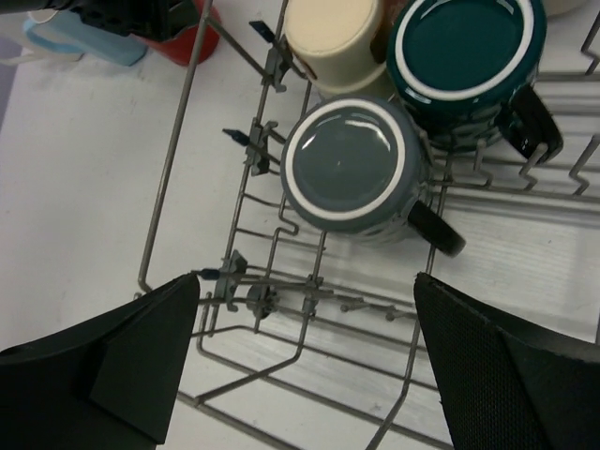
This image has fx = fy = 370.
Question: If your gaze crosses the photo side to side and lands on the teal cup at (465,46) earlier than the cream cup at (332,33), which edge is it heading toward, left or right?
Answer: Left.

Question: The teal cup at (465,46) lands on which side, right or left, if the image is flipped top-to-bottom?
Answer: Right.

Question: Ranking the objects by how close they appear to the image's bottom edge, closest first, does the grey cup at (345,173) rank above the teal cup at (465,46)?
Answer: Yes.

